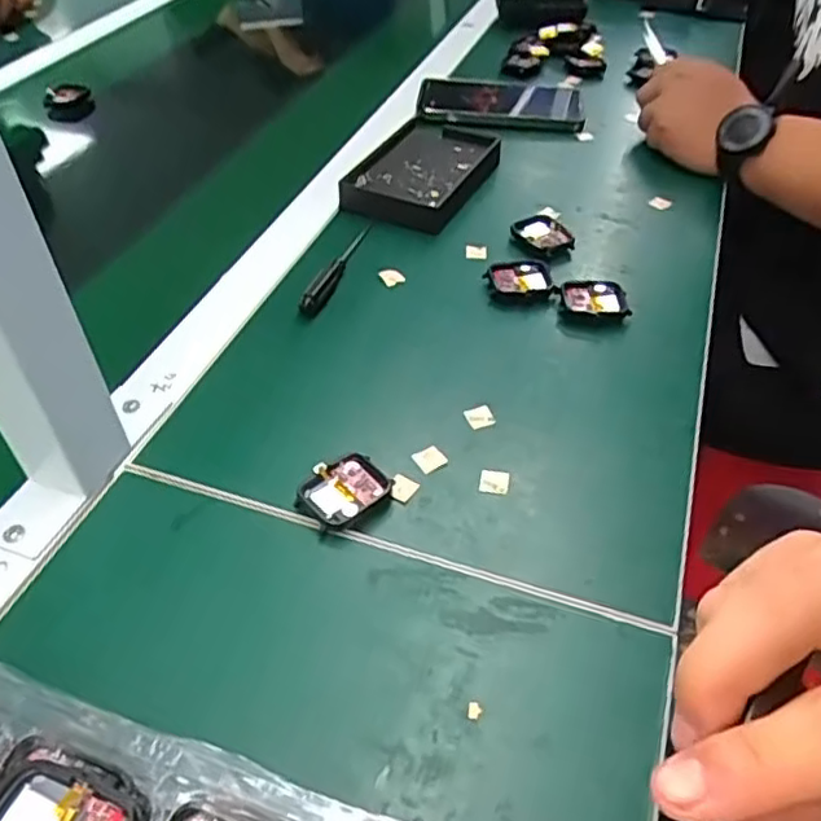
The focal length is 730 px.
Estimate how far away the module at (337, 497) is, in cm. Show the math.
Opposite edges: (369, 459), (313, 519)
Actual span: about 4.3 cm
Apparent span = sqrt((369 - 313)^2 + (519 - 459)^2) = 82 px
Depth = focal length * actual span / apparent span = 730 * 4.3 / 82 = 38.3 cm
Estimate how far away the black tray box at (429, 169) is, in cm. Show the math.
Opposite edges: (339, 207), (500, 140)
Actual span: about 15.0 cm
Apparent span = sqrt((500 - 339)^2 + (207 - 140)^2) = 174 px
Depth = focal length * actual span / apparent span = 730 * 15.0 / 174 = 62.9 cm
